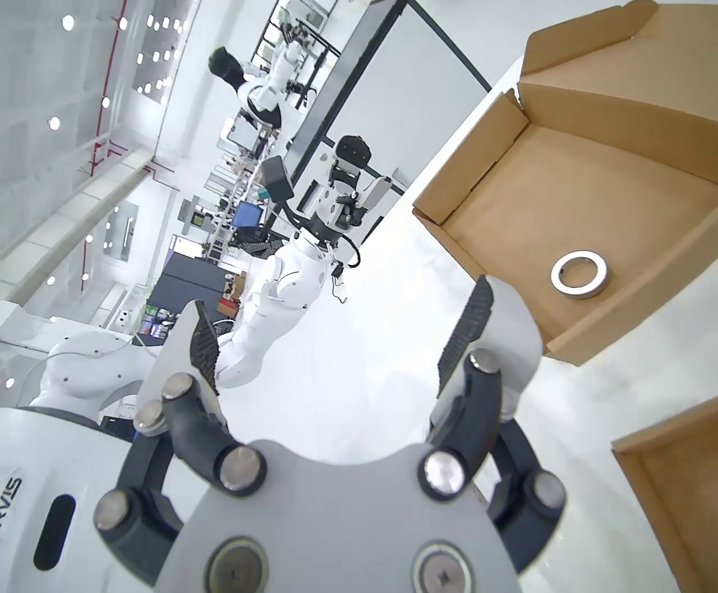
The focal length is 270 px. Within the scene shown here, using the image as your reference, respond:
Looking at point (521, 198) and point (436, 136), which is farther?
point (436, 136)

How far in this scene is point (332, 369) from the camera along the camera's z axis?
0.643m

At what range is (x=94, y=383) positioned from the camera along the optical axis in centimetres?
40.6

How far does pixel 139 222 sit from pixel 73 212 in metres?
1.010

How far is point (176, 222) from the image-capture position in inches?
216.90

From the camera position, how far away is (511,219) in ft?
1.218

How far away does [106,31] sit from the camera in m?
3.878

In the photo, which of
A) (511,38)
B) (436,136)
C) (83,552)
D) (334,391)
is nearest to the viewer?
(83,552)

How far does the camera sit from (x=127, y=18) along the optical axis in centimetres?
393.9

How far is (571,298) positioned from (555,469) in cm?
17.1

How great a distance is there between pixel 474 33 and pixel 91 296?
281.68 inches

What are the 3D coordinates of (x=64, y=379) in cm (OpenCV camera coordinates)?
(-41.0, 13.6, 37.9)

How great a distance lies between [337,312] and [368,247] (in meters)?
0.189

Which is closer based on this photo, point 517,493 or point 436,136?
point 517,493

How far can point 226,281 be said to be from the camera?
456.1cm

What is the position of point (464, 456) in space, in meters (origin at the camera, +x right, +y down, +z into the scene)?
(0.028, 0.040, 0.061)

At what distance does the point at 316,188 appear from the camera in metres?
0.803

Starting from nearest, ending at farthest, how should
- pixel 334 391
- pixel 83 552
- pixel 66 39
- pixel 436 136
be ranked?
pixel 83 552 → pixel 334 391 → pixel 436 136 → pixel 66 39

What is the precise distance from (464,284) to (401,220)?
0.255m

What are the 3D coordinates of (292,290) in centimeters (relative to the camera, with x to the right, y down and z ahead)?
(-8.8, 0.6, 45.7)

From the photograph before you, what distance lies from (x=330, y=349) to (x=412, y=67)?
750 millimetres

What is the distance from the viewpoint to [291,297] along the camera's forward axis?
1.527ft

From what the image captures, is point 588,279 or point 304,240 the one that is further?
point 304,240
